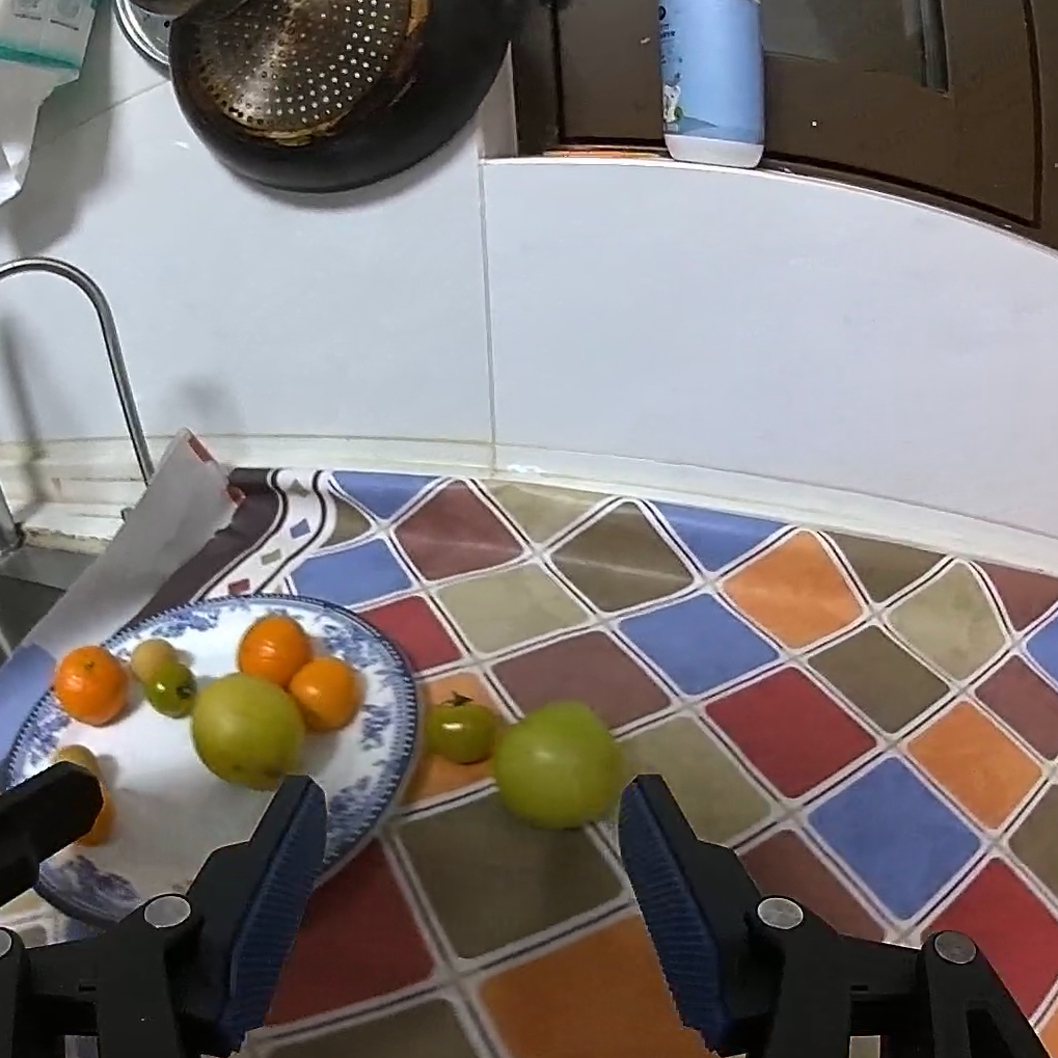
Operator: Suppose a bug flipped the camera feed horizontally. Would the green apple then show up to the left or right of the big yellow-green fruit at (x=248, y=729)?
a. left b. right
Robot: a. left
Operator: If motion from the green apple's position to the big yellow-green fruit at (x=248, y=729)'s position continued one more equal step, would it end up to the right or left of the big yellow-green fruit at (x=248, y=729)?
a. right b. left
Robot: b. left
